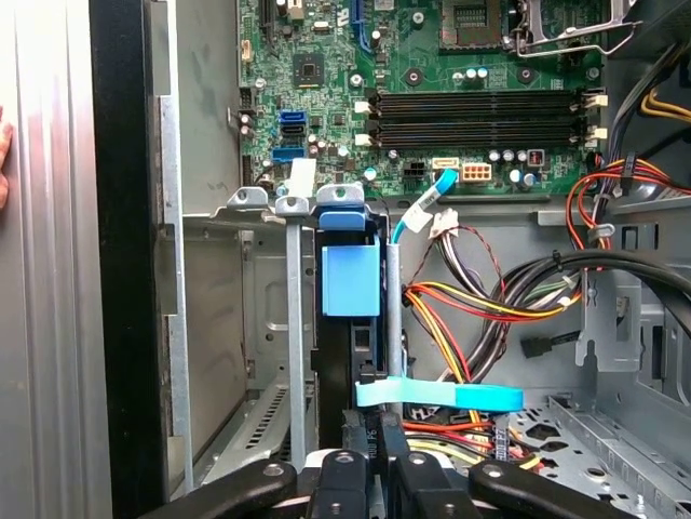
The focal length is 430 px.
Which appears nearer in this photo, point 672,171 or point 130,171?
point 130,171

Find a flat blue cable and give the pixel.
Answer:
(432, 395)

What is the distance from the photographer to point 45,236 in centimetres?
32.8

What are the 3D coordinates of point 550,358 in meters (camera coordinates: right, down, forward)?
(0.149, 0.068, 0.309)

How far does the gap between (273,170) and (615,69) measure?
24.5cm

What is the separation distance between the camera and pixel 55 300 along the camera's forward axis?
0.331 meters

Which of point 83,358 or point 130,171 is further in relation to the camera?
point 83,358

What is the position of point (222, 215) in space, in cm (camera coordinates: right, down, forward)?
(-4.9, -2.0, 17.0)

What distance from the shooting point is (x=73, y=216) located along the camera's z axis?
32.7 cm

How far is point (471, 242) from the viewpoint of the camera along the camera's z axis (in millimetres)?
305

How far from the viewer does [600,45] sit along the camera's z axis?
10.56 inches

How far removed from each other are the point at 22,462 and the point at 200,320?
252 millimetres

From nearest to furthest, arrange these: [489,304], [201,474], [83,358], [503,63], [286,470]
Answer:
[286,470], [201,474], [489,304], [503,63], [83,358]

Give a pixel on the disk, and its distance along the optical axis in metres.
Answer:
(343, 369), 0.163 metres

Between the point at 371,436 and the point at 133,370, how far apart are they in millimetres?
85

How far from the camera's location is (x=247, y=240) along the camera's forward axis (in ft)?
1.030

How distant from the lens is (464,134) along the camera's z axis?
0.932 feet

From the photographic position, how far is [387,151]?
0.290m

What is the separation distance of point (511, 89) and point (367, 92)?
9.6 centimetres
